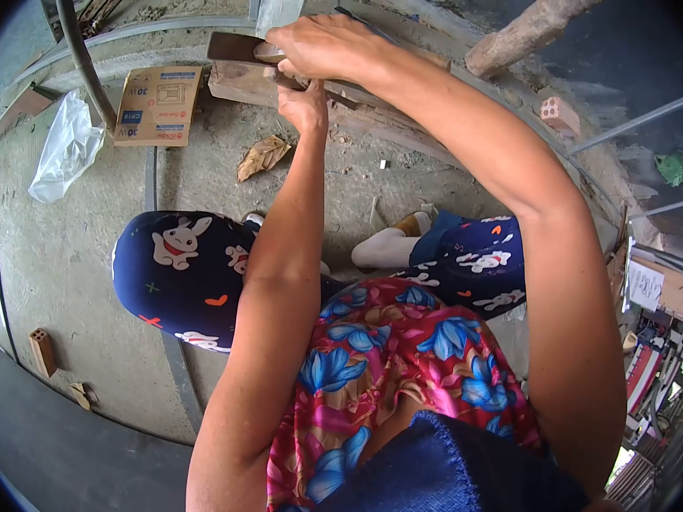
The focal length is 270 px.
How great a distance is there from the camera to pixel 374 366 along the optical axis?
8.28 inches

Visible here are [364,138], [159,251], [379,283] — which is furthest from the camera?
[364,138]

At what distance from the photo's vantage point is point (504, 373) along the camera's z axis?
174 millimetres

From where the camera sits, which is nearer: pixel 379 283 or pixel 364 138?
pixel 379 283

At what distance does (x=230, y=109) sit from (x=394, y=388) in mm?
602

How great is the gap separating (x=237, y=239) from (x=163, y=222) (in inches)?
3.50

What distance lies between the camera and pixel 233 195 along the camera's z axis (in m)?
0.543

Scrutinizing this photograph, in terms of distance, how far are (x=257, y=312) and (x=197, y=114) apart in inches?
20.05

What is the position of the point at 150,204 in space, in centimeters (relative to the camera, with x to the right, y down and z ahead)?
(-41.6, -11.3, 45.8)

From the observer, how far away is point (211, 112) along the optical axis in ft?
1.555

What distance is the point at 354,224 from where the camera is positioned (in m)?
0.629

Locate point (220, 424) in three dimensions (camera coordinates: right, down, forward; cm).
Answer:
(-8.6, 12.0, 14.6)

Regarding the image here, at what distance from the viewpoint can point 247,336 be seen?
0.210 meters

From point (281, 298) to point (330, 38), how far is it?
23.9cm

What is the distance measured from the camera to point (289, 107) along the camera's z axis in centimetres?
33.9

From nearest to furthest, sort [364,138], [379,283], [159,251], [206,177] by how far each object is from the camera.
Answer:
1. [159,251]
2. [379,283]
3. [206,177]
4. [364,138]

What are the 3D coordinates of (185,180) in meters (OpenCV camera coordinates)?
(-0.349, -0.170, 0.503)

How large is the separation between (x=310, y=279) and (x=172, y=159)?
475 mm

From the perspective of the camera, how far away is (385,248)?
0.552 m

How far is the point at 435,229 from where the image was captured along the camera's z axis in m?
0.503

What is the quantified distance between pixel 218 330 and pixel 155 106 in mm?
484
